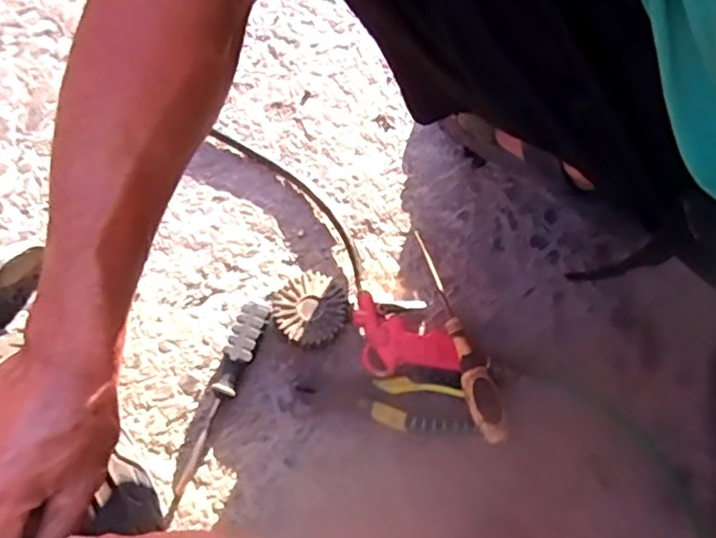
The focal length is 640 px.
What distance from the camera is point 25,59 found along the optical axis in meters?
0.723

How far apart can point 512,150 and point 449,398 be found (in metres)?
0.262

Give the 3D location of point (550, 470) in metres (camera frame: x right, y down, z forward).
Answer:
(0.183, 0.192, 0.612)

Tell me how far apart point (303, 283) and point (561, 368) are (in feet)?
0.870

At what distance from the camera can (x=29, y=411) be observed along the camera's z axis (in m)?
0.358

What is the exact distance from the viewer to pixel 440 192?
27.02 inches

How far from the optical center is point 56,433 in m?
0.359

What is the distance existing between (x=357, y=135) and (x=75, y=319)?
41.4 cm

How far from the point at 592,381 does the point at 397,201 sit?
26.6 centimetres

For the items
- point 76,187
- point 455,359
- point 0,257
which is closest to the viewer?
point 76,187

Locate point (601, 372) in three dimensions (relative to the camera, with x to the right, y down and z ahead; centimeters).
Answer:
(24.0, 10.2, 63.0)

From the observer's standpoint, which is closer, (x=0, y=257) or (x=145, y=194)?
(x=145, y=194)

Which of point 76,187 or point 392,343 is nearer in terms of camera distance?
point 76,187

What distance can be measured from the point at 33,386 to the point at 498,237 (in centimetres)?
46.4

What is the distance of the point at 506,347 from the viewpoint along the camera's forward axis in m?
0.615

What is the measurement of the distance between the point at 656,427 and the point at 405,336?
0.866ft

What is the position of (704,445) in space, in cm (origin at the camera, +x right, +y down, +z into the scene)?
(33.6, 17.1, 61.8)

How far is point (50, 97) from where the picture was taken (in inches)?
28.22

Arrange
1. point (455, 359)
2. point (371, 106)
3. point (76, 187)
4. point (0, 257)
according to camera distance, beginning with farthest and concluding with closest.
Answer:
1. point (371, 106)
2. point (455, 359)
3. point (0, 257)
4. point (76, 187)

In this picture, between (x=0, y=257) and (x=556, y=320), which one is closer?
(x=0, y=257)

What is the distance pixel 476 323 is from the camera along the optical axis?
628 millimetres

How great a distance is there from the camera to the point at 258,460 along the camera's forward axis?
1.961ft

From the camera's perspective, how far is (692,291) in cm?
64.0
